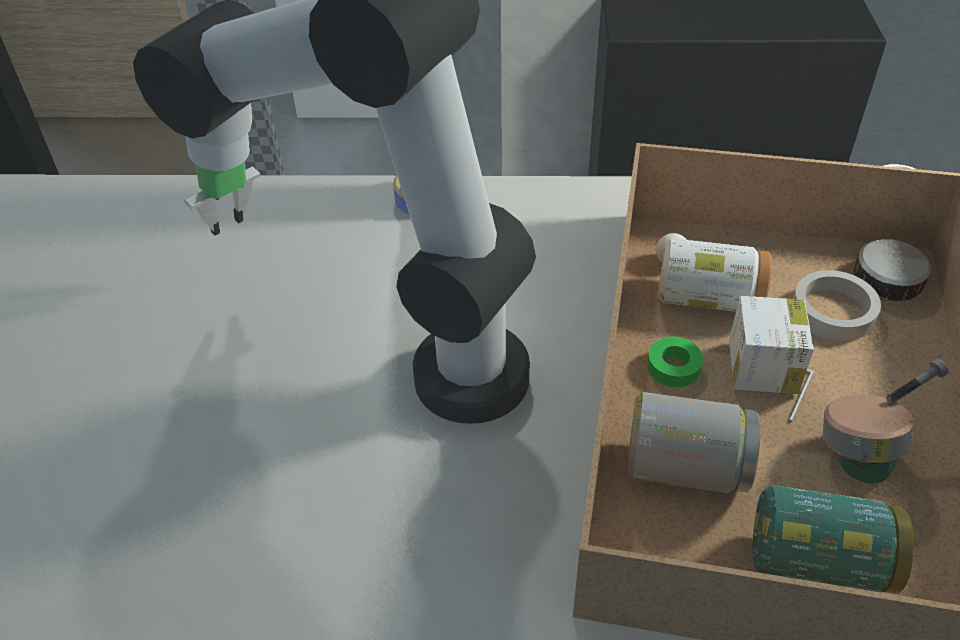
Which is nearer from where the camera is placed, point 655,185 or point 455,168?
point 455,168

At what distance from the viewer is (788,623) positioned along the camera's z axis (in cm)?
79.1

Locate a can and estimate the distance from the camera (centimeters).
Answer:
(893,269), 112.7 centimeters

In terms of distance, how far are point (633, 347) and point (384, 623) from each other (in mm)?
437

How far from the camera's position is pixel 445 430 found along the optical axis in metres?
1.016

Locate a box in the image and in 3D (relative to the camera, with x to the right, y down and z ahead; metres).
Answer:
[770, 344], at (0.311, 0.026, 0.986)

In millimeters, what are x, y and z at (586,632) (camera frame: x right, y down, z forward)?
(98, 287, 848)

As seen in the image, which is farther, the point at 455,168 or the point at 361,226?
the point at 361,226

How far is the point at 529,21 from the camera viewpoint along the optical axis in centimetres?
246.7

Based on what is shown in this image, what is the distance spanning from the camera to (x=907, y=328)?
1.105 metres

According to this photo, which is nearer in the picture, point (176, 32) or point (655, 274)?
point (176, 32)

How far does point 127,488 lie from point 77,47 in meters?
2.432

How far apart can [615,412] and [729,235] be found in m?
0.351

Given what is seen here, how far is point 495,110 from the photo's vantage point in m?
3.128

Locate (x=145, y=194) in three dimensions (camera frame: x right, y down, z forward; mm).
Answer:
(-482, -181, 1330)

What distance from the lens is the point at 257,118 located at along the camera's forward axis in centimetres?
245.0

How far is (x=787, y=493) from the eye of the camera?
0.849 m

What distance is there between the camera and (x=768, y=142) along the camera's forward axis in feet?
7.913

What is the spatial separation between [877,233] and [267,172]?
1.791 metres
